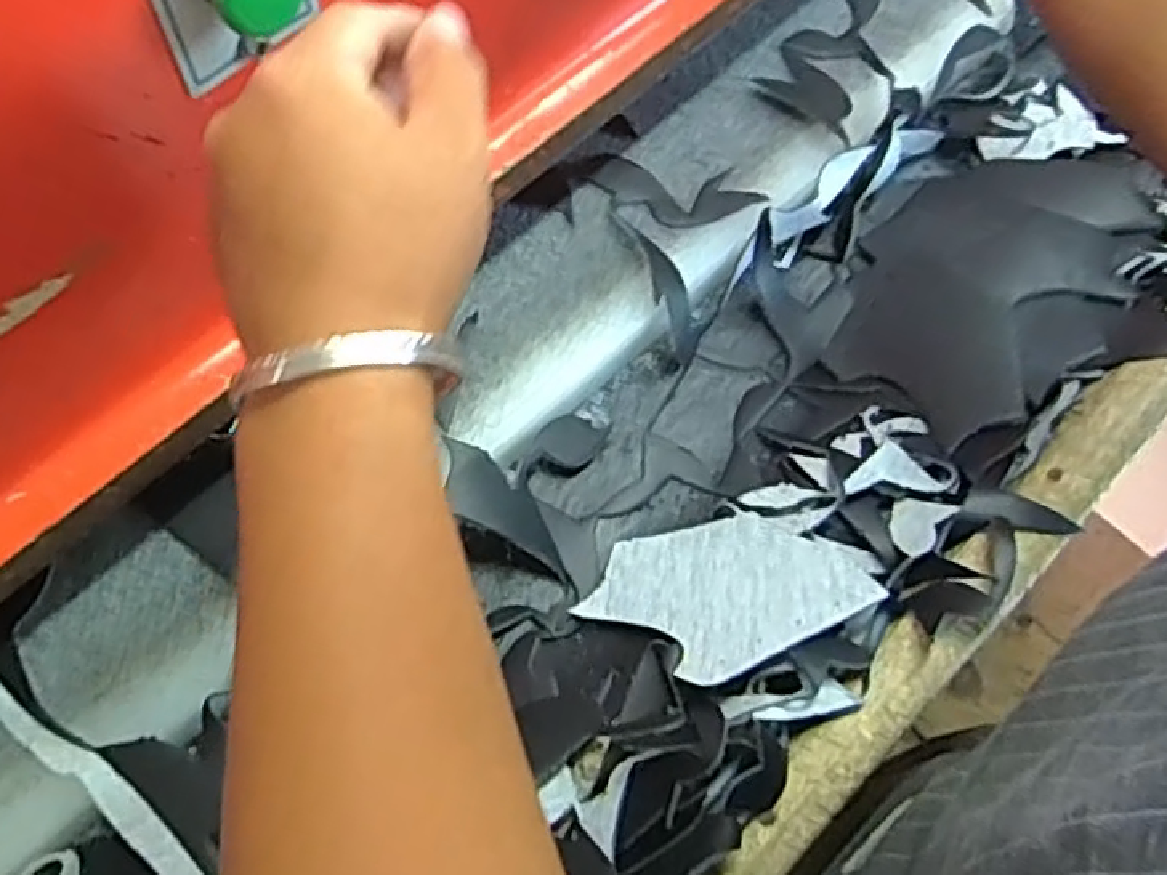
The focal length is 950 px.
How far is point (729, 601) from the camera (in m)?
0.47
